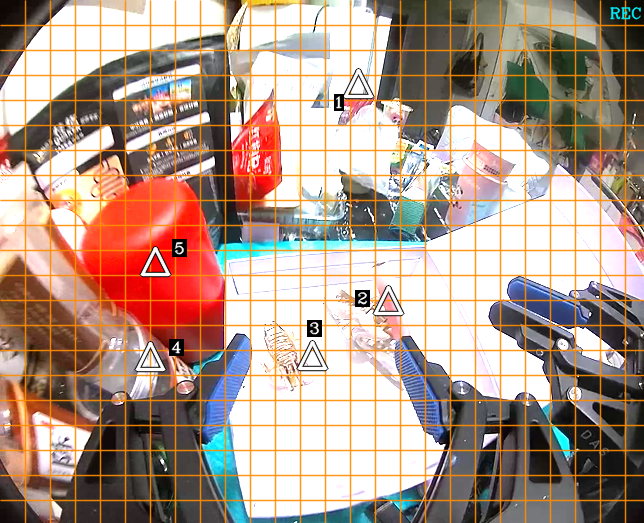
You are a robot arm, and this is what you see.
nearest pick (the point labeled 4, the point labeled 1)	the point labeled 4
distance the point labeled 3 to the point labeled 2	0.09 m
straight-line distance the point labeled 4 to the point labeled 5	0.06 m
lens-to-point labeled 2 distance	0.19 m
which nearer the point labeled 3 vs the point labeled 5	the point labeled 5
